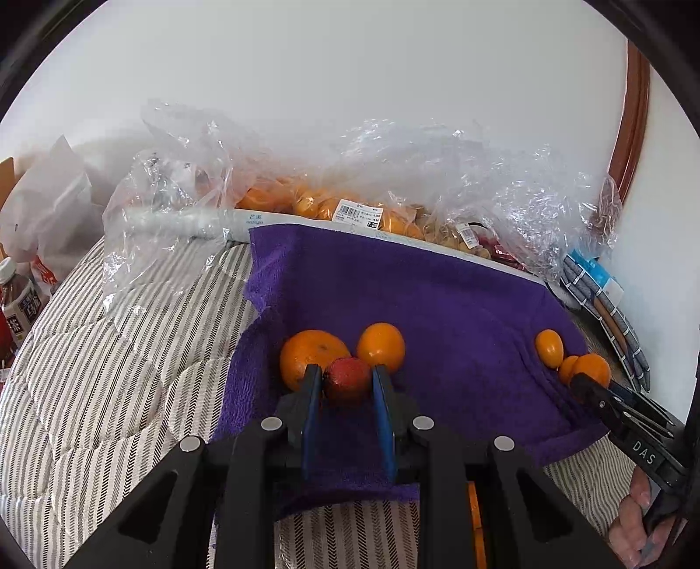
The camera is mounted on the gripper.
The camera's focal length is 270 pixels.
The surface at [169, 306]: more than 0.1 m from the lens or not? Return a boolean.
true

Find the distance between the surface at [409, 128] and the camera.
~0.317 m

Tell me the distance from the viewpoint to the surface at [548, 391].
~0.189 m

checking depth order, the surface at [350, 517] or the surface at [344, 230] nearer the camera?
the surface at [350, 517]

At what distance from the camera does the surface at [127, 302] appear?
~0.169 m

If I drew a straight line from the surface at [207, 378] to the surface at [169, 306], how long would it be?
~0.077 m

